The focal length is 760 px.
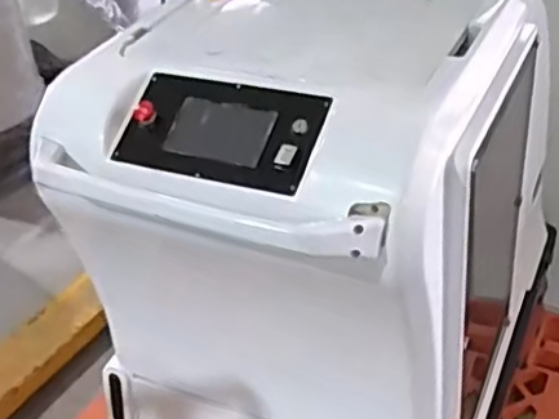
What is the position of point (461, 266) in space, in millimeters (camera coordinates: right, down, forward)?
(248, 77, 1022)

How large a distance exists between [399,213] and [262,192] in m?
0.185

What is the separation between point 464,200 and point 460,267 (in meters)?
0.108

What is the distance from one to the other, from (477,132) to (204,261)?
51.4 cm

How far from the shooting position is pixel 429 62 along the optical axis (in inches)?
43.73

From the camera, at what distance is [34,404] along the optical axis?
1.866 meters

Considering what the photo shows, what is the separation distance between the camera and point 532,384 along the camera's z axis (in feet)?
5.720

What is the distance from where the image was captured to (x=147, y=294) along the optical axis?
4.358 feet

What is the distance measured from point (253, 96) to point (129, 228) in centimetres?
36.7

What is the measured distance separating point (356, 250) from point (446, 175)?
150 millimetres

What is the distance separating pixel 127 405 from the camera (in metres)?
1.451

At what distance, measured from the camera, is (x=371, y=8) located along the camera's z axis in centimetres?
124.5

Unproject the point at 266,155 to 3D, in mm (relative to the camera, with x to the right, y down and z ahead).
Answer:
(-14, -70, 989)

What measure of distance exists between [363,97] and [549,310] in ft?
3.642

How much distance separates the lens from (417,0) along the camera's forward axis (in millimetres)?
1231

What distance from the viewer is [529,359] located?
5.948 feet

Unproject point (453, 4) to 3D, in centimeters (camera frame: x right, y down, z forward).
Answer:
(28.2, -32.9, 121.2)

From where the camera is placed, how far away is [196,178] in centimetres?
101.8
